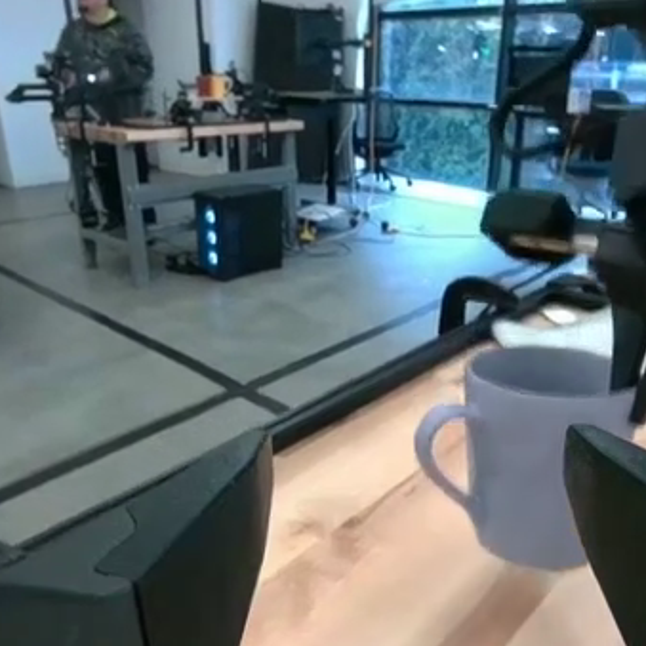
[INFO] gripper aim correction toward the mug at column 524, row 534: 73 mm right, 139 mm down.
[INFO] forward fingertip travel left to the mug: 163 mm.
